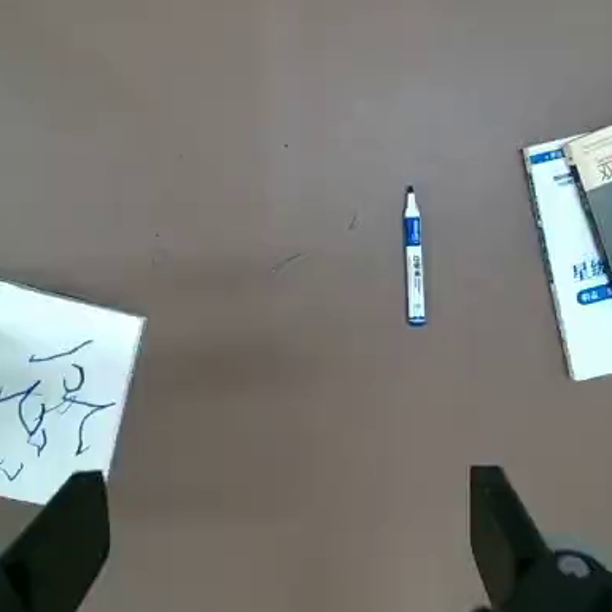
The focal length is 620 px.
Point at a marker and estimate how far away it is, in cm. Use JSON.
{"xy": [412, 216], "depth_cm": 59.8}
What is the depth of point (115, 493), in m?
0.627
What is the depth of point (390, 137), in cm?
59.9
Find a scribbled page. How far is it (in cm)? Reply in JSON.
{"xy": [59, 364], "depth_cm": 60.3}
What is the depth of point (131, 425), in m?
0.620
